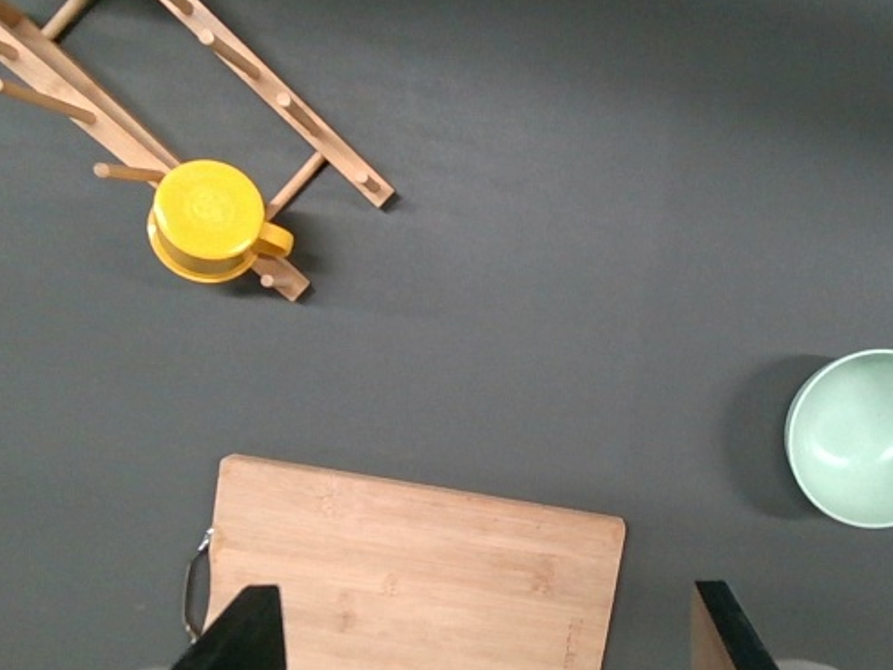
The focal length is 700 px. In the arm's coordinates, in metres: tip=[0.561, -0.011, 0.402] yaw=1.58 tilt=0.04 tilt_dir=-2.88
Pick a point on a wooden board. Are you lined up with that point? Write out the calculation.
Wooden board: at (446, 612)
Where the gripper would land: (528, 414)
Error right in the picture ≈ -0.070 m
Error up in the picture ≈ -0.161 m
Picture right, in the arm's axes = (cos(yaw), sin(yaw)) = (cos(1.58), sin(1.58)) = (-0.009, 1.000)
Picture up, in the arm's axes = (-sin(yaw), cos(yaw)) = (-1.000, -0.009)
Move = error right × picture right + error up × picture up = -0.070 × (-0.009, 1.000) + (-0.161) × (-1.000, -0.009) = (0.162, -0.069) m
New position = tip + move = (0.561, -0.011) + (0.162, -0.069) = (0.723, -0.080) m
Length of the move = √(0.162² + (-0.069)²) = 0.176 m
Lined up (within 0.02 m)? 0.176 ≥ 0.02, so no
